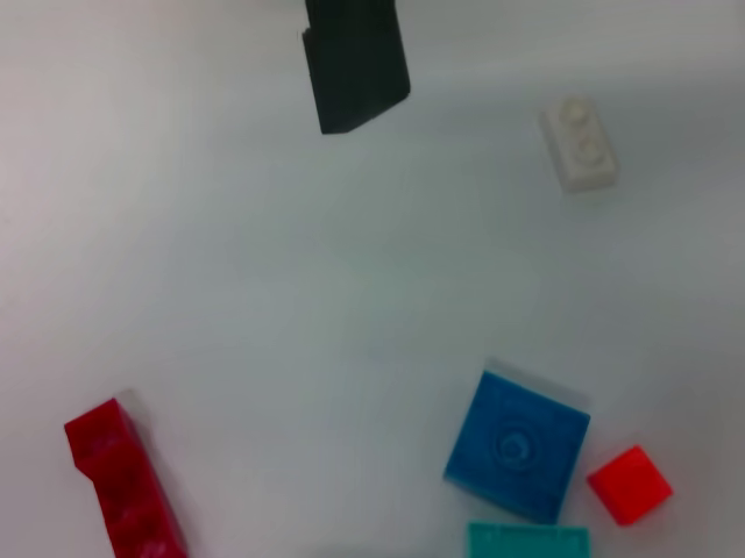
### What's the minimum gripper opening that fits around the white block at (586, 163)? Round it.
0.02 m

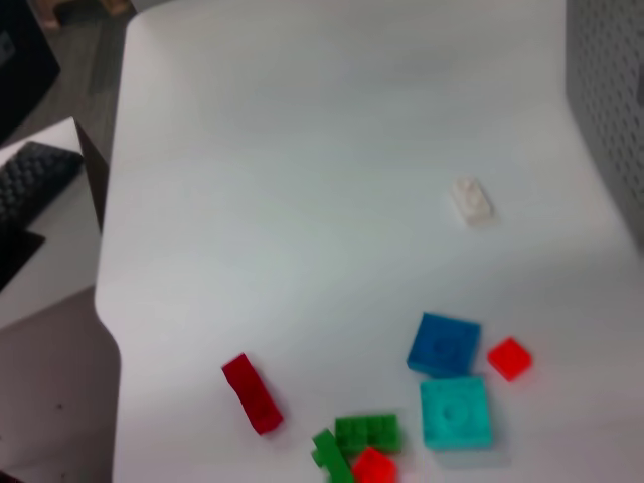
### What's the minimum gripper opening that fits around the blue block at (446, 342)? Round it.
0.03 m

